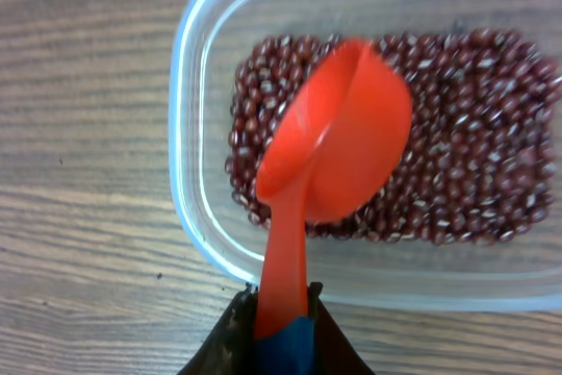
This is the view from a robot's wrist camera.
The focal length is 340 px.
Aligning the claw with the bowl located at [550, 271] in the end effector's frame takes 13.9 cm right and 4.3 cm down.
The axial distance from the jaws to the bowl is 7.1 cm.
